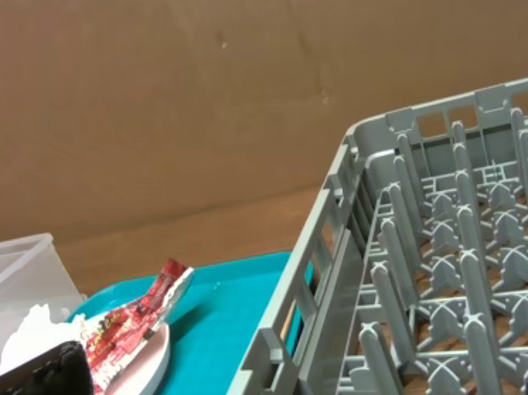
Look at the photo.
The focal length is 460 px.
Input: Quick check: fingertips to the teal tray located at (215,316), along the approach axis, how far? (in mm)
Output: 293 millimeters
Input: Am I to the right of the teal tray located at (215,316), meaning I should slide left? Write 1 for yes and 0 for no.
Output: 1
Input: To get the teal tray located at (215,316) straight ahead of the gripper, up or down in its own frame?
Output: down
